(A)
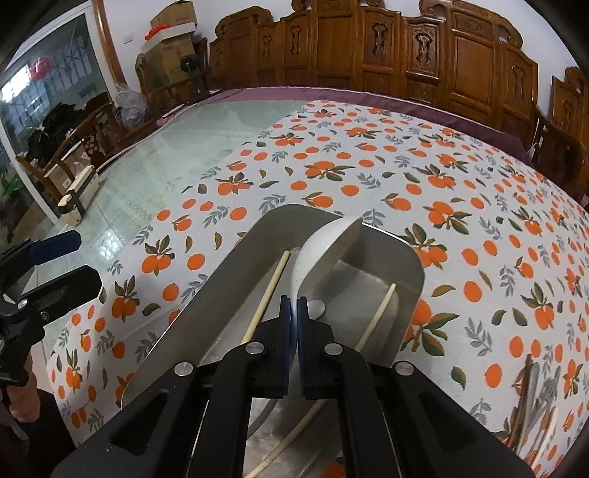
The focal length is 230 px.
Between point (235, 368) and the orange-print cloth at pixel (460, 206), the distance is 11.2 in.
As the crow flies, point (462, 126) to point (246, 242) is 37.0 in.
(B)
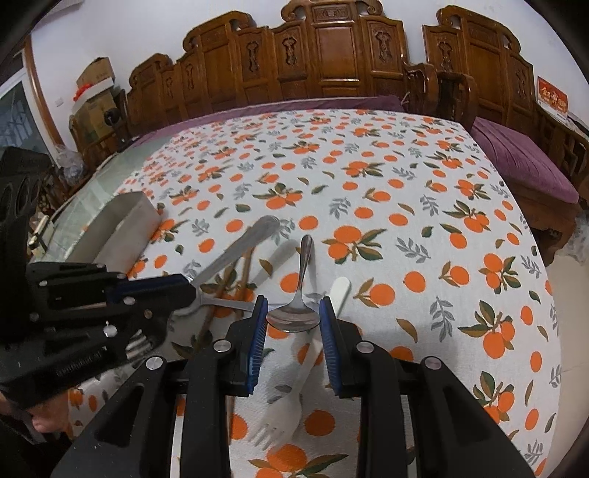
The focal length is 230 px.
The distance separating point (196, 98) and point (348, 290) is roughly 61.6 in.
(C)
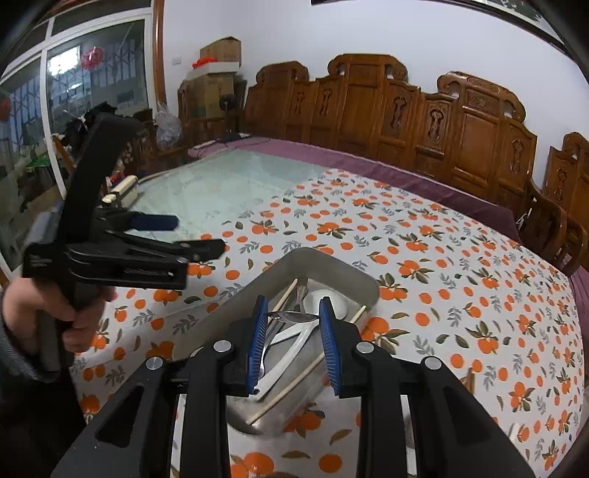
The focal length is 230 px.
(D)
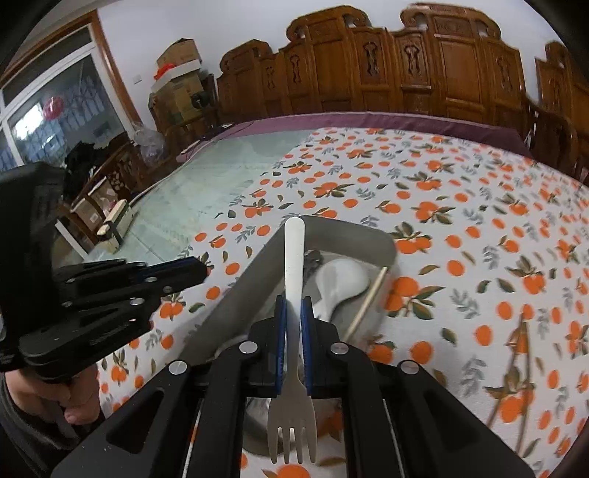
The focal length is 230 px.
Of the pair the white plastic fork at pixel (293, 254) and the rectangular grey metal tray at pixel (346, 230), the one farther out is the rectangular grey metal tray.
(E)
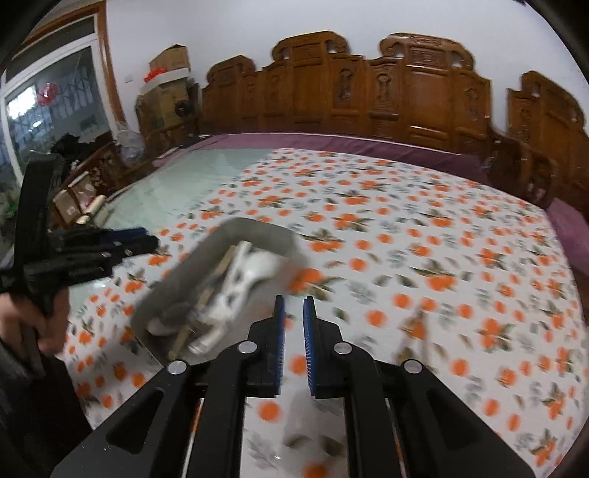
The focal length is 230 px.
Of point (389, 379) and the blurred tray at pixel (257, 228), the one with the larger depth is the blurred tray at pixel (257, 228).
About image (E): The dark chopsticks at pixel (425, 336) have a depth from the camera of 7.9 in.
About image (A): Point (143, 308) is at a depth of 7.6 in.
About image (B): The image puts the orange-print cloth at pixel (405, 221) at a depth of 8.7 in.
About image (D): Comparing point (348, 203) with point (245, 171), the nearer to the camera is point (348, 203).
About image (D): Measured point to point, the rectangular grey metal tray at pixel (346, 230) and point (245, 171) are 15.0 in apart.
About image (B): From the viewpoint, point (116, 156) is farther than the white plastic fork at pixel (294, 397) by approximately 25.1 in.
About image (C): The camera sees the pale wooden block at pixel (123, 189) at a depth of 19.2 in.
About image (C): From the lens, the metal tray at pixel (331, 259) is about 10.8 in away.
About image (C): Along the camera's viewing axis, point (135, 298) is 11.1 in out.
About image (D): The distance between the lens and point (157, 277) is 5.3 in.
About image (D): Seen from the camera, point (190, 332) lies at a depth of 9.4 in.
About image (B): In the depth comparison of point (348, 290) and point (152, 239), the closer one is point (348, 290).
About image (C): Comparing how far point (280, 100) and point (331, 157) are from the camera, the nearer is point (331, 157).
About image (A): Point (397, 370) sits 2.5 in from the camera.
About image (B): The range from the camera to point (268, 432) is 4.7 in.
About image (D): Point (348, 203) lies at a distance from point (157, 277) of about 10.5 in.
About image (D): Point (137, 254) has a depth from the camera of 16.4 in.
